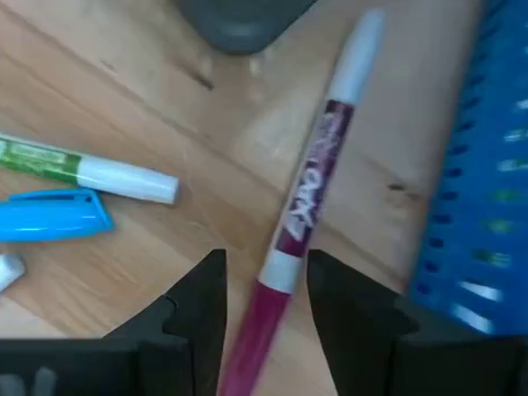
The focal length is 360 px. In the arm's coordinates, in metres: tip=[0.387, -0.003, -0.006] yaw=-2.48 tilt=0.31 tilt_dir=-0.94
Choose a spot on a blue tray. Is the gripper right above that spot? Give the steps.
Blue tray: pixel (518, 165)
Going straight down, the gripper lands at: (267, 260)
Gap right in the picture ≈ 0.055 m
Gap up in the picture ≈ 0.030 m
Picture right, in the arm's axes = (cos(yaw), sin(yaw)) = (cos(-2.48), sin(-2.48)) = (-0.789, -0.614)
Picture up, in the arm's axes = (-sin(yaw), cos(yaw)) = (0.614, -0.789)
Move = gap right × picture right + gap up × picture up = 0.055 × (-0.789, -0.614) + 0.030 × (0.614, -0.789) = (-0.025, -0.057) m
Goal = tip + move = (0.387, -0.003) + (-0.025, -0.057) = (0.362, -0.060) m
Distance to move = √((-0.025)² + (-0.057)²) = 0.062 m
Lined up (within 0.02 m)? 0.062 ≥ 0.02, so no
